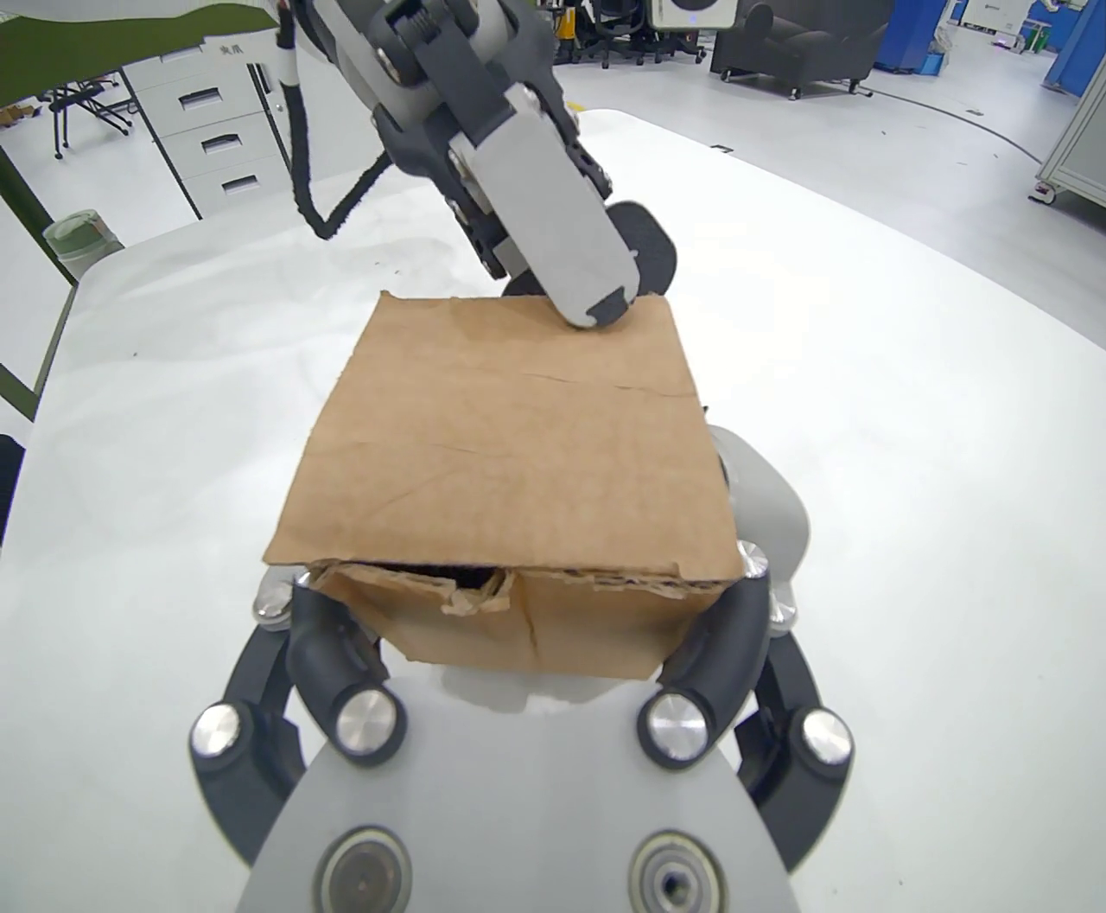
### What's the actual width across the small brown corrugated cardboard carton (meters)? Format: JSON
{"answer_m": 0.082}

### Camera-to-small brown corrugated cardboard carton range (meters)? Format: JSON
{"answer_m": 0.078}

